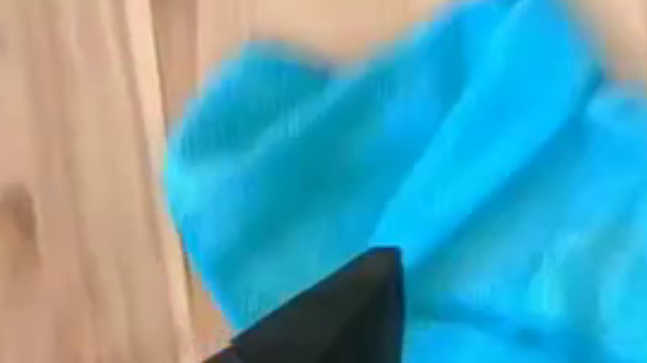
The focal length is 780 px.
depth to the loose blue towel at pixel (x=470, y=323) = 28.3 cm.
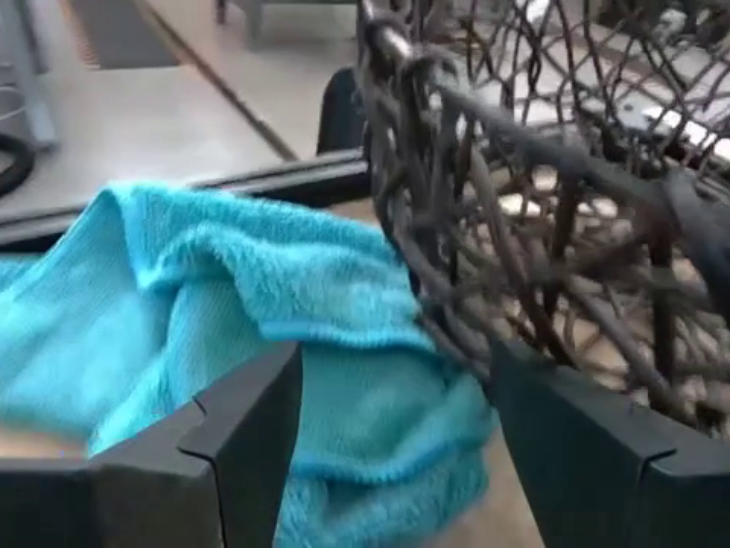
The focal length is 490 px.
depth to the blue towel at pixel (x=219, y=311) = 16.8 cm.
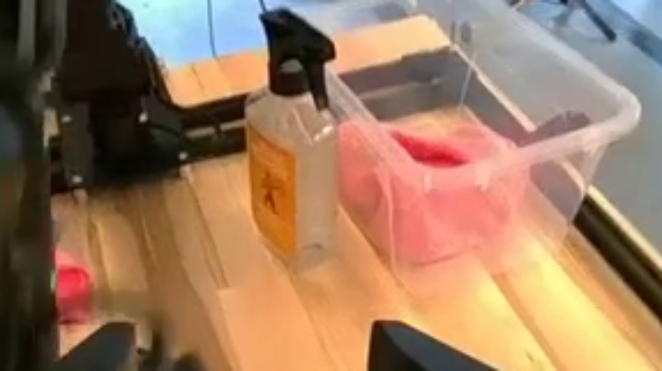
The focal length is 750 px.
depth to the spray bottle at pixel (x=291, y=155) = 57.8 cm.
